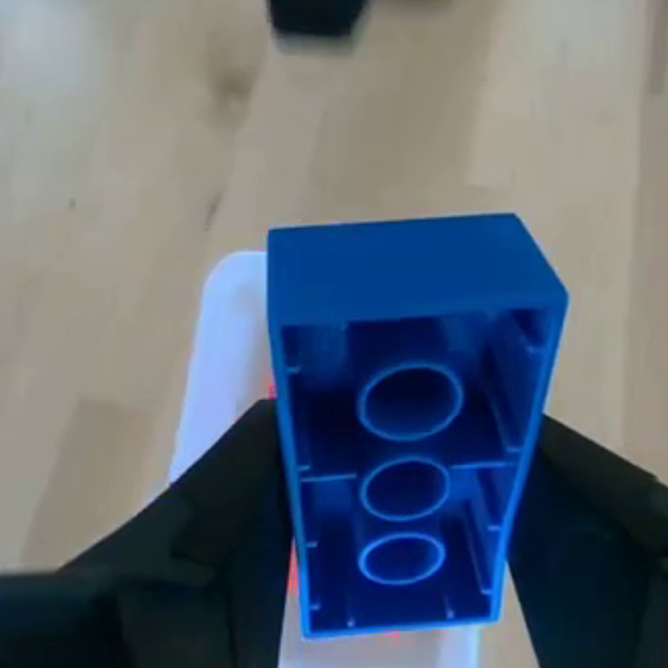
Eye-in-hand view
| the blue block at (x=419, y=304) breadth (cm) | 3.1 |
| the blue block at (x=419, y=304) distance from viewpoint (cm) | 7.3 |
